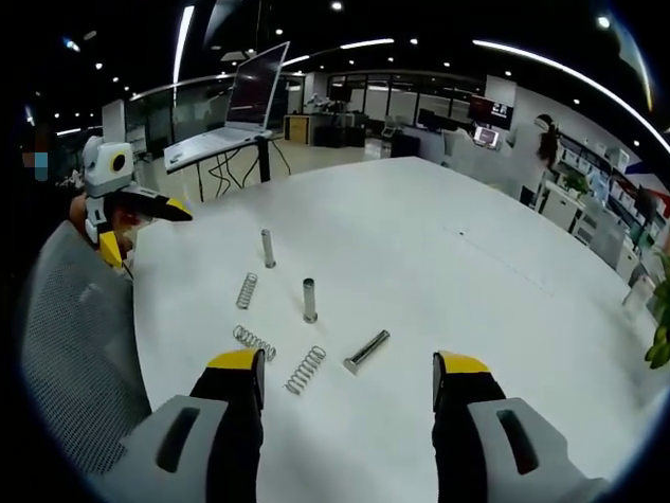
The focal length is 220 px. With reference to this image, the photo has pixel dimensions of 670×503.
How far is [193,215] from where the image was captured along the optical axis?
445 mm

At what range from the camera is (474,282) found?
12.13 inches

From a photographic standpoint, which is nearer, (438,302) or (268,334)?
(268,334)

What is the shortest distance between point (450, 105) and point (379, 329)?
5.53m

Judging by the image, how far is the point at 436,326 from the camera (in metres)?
0.24

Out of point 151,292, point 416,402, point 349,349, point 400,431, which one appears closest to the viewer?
point 400,431

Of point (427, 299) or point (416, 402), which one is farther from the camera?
point (427, 299)

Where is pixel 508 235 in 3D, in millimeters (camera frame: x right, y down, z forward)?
(445, -44, 450)

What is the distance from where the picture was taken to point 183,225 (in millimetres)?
411

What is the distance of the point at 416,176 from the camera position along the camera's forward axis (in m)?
0.74

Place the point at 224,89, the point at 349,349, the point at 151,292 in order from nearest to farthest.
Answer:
1. the point at 349,349
2. the point at 151,292
3. the point at 224,89

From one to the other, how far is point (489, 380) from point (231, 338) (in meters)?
0.24

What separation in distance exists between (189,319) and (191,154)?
36.6 cm

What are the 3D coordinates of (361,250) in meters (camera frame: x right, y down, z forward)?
(0.043, -0.002, 0.363)

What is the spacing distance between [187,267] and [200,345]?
15.5cm

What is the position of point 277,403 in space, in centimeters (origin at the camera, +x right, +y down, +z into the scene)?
(-5.4, 14.0, 16.7)

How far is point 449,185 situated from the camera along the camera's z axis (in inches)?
27.70

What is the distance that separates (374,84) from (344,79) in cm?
91.0

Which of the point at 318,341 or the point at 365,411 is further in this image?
the point at 318,341

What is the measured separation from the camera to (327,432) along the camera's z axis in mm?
148

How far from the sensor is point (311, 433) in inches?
5.75

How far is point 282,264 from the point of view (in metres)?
0.33

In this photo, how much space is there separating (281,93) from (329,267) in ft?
20.52
